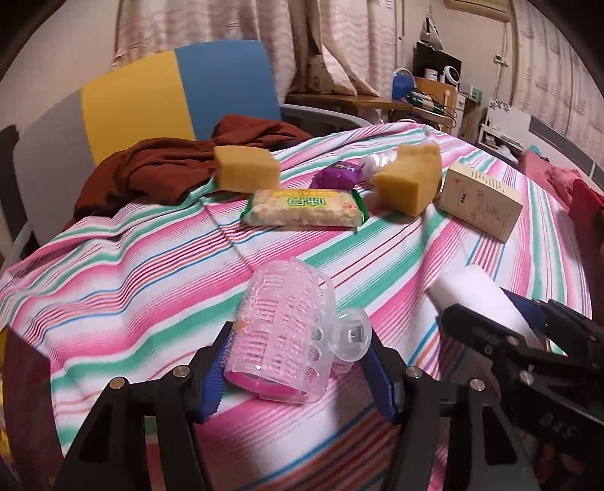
[INFO] camera-to-point at (269,252) distance: 7 in.
[INFO] the point at (199,335) range from camera: 5 in.
[INFO] estimated depth of the point at (379,145): 14 in.
[INFO] straight-line distance the point at (379,145) to the point at (426,213): 9 in.
[INFO] farther from lens, the point at (346,144) or the point at (332,72): The point at (332,72).
[INFO] the point at (136,265) depth: 7 in.
[INFO] the point at (426,213) depth estimate: 8 in.
